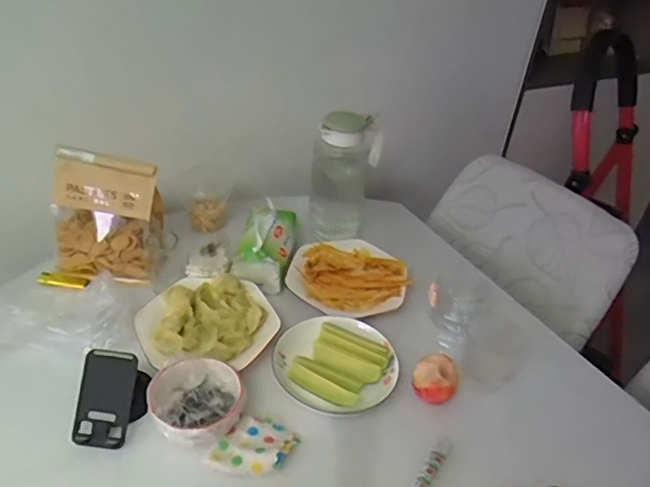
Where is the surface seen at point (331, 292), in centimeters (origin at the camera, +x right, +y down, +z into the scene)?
(1.0, 8.4, 94.5)

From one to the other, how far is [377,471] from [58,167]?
0.679 m

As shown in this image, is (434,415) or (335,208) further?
(335,208)

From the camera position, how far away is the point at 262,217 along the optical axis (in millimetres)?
1004

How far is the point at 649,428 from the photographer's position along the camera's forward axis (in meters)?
0.791

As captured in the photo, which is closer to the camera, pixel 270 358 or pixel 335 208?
pixel 270 358

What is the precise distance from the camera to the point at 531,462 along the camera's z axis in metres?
0.783

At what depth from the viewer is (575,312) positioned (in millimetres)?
989

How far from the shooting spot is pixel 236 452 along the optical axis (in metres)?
0.693

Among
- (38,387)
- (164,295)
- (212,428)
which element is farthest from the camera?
(164,295)

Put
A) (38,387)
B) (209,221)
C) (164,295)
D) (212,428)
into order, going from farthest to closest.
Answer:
(209,221)
(164,295)
(38,387)
(212,428)

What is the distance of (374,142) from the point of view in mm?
1074

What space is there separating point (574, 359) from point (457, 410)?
0.214 metres

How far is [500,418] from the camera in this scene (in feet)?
2.609

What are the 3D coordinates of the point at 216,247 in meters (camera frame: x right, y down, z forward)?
(-0.181, 0.006, 0.925)

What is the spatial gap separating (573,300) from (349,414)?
1.629 feet

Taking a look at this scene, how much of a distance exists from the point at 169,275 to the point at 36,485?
0.385m

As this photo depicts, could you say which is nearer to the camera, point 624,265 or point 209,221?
point 624,265

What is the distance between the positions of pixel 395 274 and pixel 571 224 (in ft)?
1.149

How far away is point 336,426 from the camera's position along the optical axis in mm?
745

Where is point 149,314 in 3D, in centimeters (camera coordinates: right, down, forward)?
(-27.6, 11.2, 87.5)

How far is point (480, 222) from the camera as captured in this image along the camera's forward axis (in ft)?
3.765

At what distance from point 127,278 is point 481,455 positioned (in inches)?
25.06
